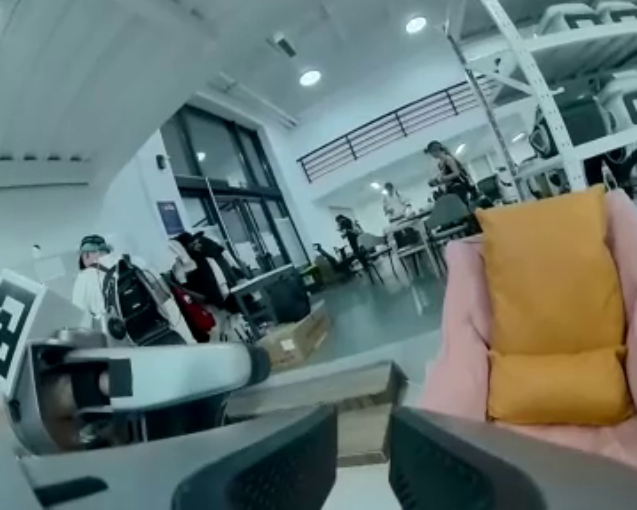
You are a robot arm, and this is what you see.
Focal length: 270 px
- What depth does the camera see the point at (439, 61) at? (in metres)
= 5.552
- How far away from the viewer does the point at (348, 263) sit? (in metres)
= 5.932
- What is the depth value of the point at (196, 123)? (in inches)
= 198.2
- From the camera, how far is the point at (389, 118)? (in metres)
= 6.359
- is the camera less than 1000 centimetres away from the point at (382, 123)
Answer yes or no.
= yes
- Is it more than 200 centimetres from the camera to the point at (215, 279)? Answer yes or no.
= yes
